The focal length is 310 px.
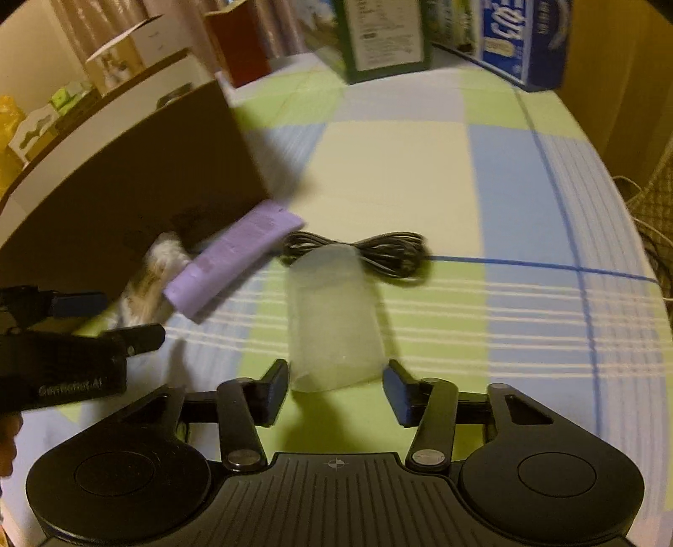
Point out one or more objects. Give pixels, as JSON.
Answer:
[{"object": "clear plastic case", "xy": [335, 320]}]

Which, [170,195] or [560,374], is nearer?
[560,374]

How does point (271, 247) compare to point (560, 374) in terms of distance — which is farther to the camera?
point (271, 247)

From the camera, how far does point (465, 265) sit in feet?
0.632

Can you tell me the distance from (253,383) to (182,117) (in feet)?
0.552

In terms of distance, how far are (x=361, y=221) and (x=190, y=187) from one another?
0.129 m

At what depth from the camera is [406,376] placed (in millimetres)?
113

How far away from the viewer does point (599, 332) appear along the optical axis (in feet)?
0.489

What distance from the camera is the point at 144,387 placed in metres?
0.189

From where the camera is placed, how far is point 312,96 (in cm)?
34.6

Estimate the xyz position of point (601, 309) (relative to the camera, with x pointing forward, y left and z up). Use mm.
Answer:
(156, -178, -12)

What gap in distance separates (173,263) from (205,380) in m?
0.085

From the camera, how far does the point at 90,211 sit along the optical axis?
0.168 meters

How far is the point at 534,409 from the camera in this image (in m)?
0.071

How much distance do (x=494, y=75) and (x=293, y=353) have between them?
448 millimetres

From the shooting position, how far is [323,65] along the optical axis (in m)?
0.403

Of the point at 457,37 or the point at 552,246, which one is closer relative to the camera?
the point at 552,246

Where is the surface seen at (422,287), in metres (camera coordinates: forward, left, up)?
(0.191, -0.053, 0.002)
